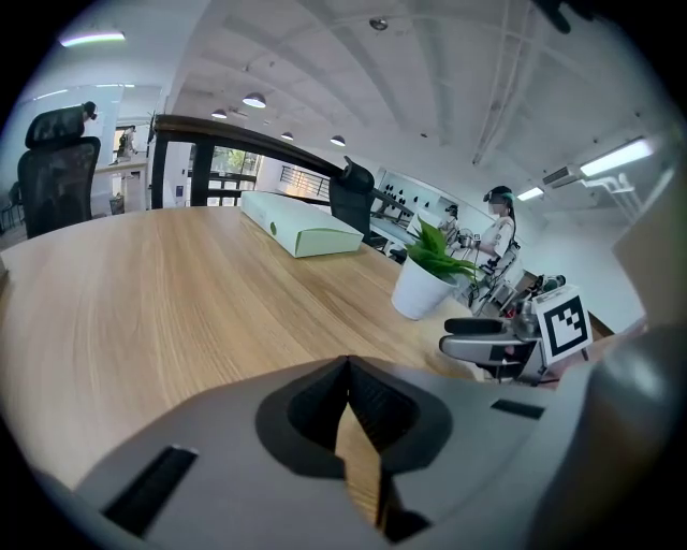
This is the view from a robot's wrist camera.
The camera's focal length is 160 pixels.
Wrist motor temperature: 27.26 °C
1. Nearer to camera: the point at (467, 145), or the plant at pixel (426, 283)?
The plant at pixel (426, 283)
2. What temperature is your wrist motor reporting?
My wrist motor is reporting 27.26 °C.
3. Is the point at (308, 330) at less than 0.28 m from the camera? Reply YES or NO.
YES
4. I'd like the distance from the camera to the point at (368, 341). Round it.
Roughly 0.21 m
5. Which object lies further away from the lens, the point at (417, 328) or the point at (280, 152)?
The point at (280, 152)
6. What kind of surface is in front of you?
A light wooden tabletop
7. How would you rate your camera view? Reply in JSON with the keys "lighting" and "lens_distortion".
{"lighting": "bright indoor", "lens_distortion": "strong fisheye"}
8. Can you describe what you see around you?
I'm looking across a wooden table that holds a pale green box and a potted plant in a white pot, with my gripper jaws in the foreground. Another gripper with a black-and-white square marker is off to the right. Behind the table are black office chairs and a bright room with a few people, including someone wearing a headset.
